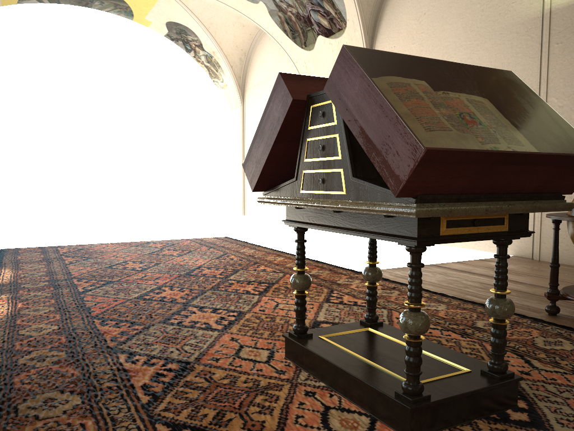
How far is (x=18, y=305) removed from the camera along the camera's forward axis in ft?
16.9

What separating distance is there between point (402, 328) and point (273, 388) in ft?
3.36

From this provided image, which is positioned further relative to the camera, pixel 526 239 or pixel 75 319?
pixel 526 239

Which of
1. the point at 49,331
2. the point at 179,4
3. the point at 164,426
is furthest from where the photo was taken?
the point at 179,4

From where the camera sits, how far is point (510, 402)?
2789 millimetres

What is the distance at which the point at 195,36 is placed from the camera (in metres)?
17.8

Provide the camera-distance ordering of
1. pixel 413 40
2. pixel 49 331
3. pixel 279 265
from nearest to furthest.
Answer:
pixel 49 331
pixel 279 265
pixel 413 40

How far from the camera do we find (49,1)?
1699 cm

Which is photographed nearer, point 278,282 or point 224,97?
point 278,282

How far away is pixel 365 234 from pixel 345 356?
892mm

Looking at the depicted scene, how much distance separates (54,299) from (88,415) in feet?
9.98

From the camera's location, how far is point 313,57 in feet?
45.6

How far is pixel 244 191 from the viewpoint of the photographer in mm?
19353

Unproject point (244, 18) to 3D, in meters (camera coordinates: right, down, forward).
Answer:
(-1.43, -6.88, 16.56)

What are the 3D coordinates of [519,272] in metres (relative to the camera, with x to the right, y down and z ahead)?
(3.36, 0.68, 7.18)

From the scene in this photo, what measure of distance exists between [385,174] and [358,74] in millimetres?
519

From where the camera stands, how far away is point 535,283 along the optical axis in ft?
21.1

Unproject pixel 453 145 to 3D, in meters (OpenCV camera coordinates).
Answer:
(0.70, -0.34, 2.10)

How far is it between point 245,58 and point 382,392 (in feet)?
56.7

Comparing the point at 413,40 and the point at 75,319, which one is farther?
the point at 413,40

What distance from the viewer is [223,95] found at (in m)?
20.0

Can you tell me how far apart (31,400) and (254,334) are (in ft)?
5.80

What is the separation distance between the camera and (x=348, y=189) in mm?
2631
